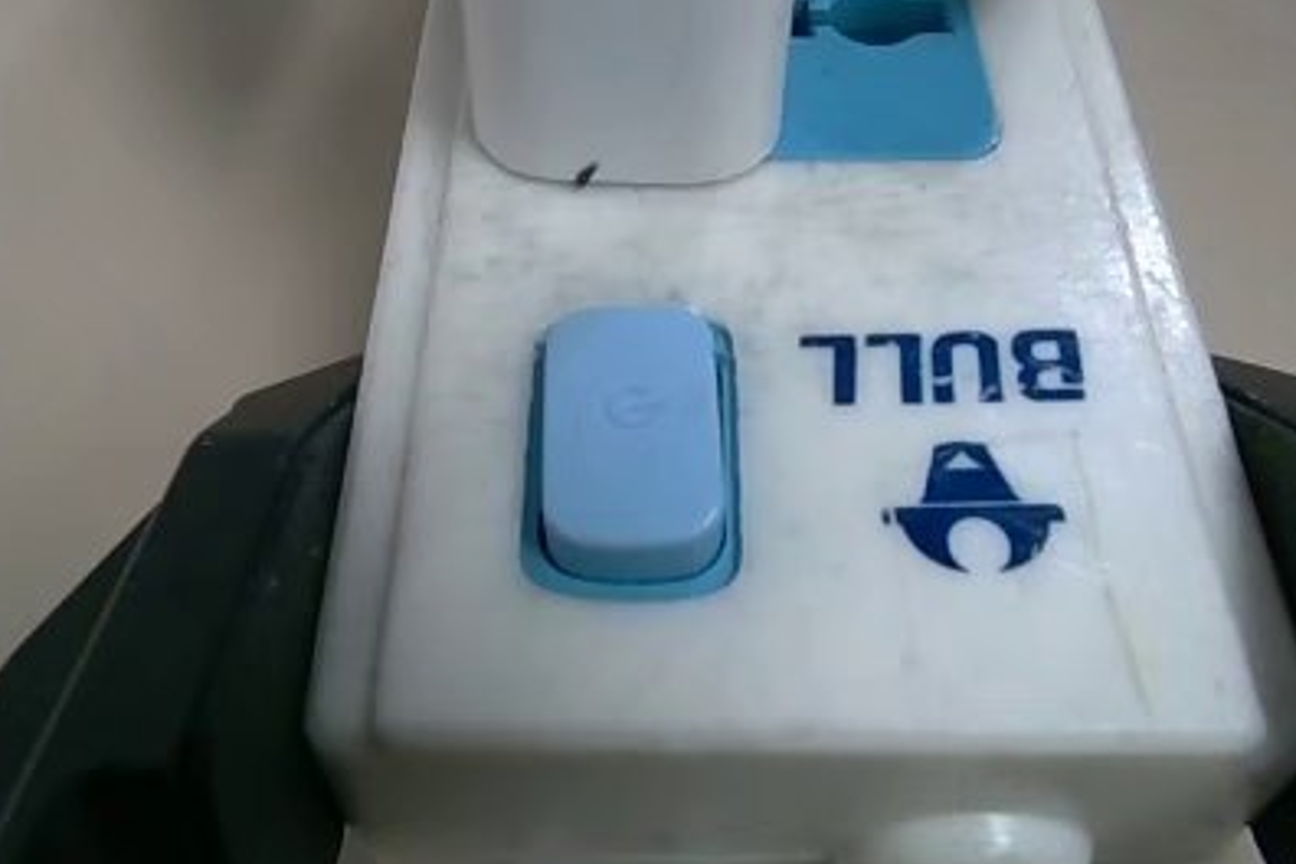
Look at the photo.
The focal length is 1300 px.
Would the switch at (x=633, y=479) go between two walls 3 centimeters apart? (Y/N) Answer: Y.
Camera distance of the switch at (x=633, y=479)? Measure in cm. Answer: 7.5 centimeters.
